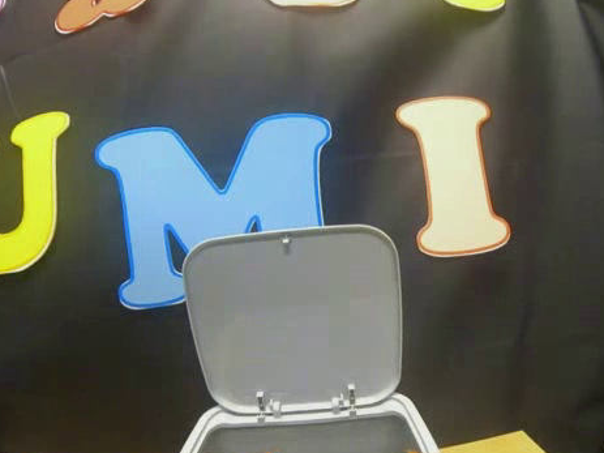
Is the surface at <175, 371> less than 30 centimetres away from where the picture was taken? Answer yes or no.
no
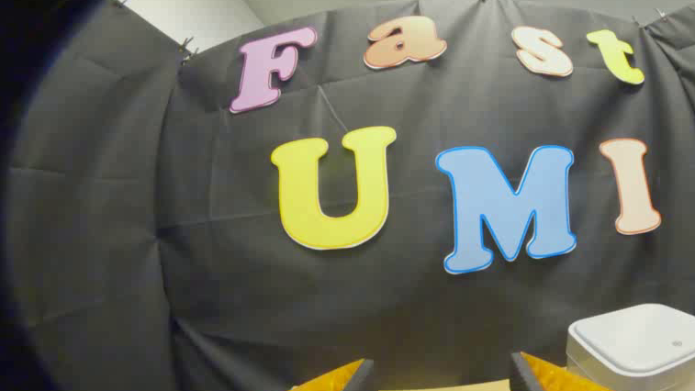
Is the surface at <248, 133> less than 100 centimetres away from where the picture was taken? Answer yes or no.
yes
